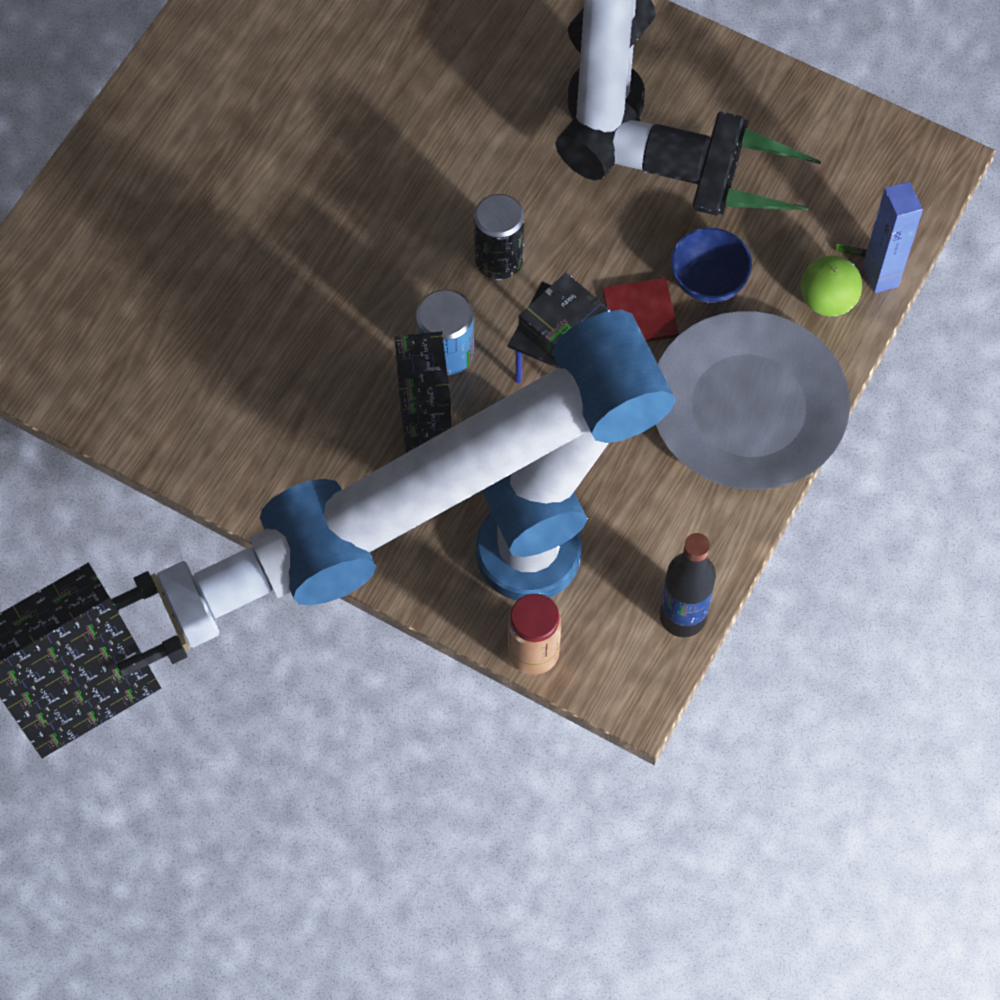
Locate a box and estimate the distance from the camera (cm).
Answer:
[67,661], 267.9 cm

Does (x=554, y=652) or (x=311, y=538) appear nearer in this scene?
(x=311, y=538)

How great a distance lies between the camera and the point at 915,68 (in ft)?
13.649

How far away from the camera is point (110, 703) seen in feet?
9.116

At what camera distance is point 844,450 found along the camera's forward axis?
385.6cm

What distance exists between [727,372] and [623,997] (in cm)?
97.8

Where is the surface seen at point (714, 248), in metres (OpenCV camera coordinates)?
(0.292, -0.342, 3.205)

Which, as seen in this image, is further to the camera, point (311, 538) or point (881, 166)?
point (881, 166)

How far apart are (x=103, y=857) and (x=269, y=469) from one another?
2.678 feet

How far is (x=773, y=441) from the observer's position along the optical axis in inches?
122.06

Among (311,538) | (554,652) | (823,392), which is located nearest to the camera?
(311,538)

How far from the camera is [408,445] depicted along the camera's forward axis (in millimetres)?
3037

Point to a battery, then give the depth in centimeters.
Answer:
(850, 250), 321.2 centimeters

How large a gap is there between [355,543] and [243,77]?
91.4 cm

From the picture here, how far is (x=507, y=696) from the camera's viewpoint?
3681 millimetres

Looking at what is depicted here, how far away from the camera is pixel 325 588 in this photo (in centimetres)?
274.8

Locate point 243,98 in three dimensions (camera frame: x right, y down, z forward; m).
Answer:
(-0.361, -0.566, 3.323)

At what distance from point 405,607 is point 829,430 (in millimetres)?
604

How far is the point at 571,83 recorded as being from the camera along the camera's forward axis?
329.2 cm
